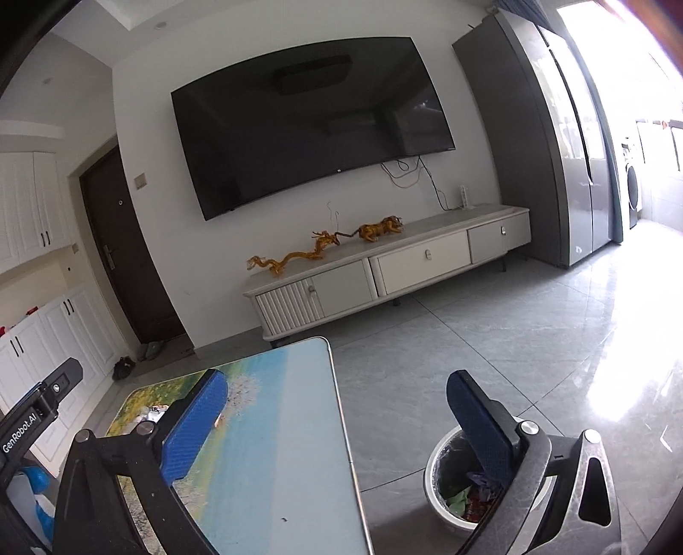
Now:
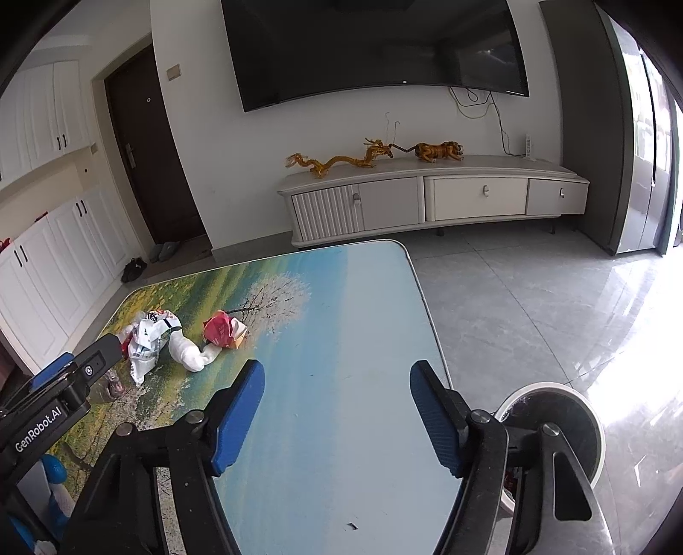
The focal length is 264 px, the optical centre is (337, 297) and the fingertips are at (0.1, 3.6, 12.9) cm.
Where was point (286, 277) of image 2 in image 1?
[246, 376]
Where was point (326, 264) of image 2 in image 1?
[272, 363]
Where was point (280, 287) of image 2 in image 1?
[242, 383]
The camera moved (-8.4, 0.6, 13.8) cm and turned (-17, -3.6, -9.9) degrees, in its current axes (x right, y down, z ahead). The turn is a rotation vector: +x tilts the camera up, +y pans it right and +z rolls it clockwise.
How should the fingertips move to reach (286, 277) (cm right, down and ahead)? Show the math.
Same point in image 1: (246, 376)
Lens distortion: too large to triangulate
Estimated depth ≈ 36.9 cm
Right of the camera = (x - centre x) × depth / focal length = (286 - 337) × 36.9 / 264 = -7.1 cm
Down from the camera = (y - centre y) × depth / focal length = (277 - 297) × 36.9 / 264 = -2.8 cm
Offset = (right, down, depth) - fingertips = (-7.1, -2.8, 36.9) - (0.1, 3.6, 12.9) = (-7.2, -6.4, 24.0) cm
Between the fingers? no
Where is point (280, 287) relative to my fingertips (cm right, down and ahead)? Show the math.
Same point in image 1: (242, 383)
Lens distortion: too large to triangulate
Estimated depth ≈ 35.3 cm
Right of the camera = (x - centre x) × depth / focal length = (280 - 337) × 35.3 / 264 = -7.6 cm
Down from the camera = (y - centre y) × depth / focal length = (287 - 297) × 35.3 / 264 = -1.3 cm
Offset = (right, down, depth) - fingertips = (-7.6, -1.3, 35.3) - (0.1, 3.6, 12.9) = (-7.7, -4.9, 22.4) cm
Between the fingers? no
